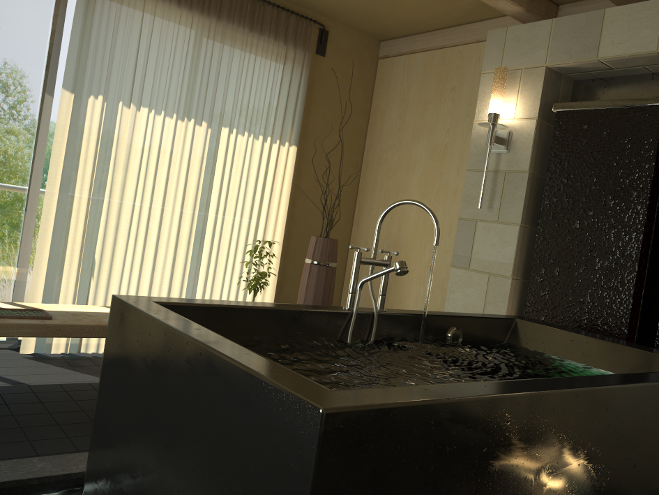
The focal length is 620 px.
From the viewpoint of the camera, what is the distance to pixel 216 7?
4195 millimetres

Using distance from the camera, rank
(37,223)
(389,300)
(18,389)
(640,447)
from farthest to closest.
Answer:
(389,300) > (37,223) > (18,389) > (640,447)

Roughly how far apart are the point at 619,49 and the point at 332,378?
2511mm

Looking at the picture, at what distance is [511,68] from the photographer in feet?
12.2

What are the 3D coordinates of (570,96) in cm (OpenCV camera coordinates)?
(145, -91, 372)

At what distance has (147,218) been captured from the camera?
13.4ft

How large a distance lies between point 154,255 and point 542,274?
97.1 inches

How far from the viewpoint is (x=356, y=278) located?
7.90ft

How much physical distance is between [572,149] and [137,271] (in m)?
2.79

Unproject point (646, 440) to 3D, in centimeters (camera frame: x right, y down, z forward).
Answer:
(94, 57, 185)

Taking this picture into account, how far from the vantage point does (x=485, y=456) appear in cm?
136

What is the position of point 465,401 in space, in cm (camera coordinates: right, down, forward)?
(28, 32, 129)

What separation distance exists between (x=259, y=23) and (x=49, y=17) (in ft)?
4.58

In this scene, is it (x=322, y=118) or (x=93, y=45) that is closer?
(x=93, y=45)

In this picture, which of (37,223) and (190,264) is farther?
(190,264)

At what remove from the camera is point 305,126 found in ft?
15.8

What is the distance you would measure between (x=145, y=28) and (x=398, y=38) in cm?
208

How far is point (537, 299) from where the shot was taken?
346cm

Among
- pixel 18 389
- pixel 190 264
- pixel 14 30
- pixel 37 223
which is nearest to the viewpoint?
pixel 18 389

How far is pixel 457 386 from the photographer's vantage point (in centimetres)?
138

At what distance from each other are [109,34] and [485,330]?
2841 mm

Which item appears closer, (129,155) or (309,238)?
(129,155)

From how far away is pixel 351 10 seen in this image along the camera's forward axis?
4.56 metres
